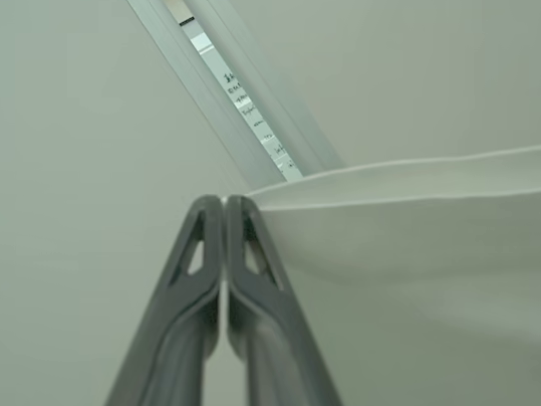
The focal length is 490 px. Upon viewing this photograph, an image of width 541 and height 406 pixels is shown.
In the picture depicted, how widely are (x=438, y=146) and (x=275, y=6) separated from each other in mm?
213

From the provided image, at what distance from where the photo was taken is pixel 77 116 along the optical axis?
44.8cm

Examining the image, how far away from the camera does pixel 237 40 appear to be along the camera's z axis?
48.4 centimetres

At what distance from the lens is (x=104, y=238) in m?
0.424

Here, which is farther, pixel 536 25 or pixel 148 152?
pixel 536 25

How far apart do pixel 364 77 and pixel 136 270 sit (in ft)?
0.954

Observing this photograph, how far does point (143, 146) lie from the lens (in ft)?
1.475

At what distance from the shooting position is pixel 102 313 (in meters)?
0.407

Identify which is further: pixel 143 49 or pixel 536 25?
pixel 536 25

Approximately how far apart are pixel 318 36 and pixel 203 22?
0.118 meters

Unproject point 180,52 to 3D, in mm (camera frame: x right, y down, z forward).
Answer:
(-88, -148, 470)

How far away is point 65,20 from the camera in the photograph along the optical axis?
18.22 inches

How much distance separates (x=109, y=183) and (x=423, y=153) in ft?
0.970

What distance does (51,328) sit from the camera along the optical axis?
397mm

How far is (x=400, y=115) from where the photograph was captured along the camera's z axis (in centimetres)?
49.3

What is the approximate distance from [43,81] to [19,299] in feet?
0.682

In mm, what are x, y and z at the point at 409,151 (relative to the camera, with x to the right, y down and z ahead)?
(130, -50, 484)

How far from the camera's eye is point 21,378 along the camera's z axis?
38.5cm

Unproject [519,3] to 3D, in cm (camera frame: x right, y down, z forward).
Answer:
(26.0, -21.0, 53.8)

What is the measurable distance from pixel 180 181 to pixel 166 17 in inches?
6.67
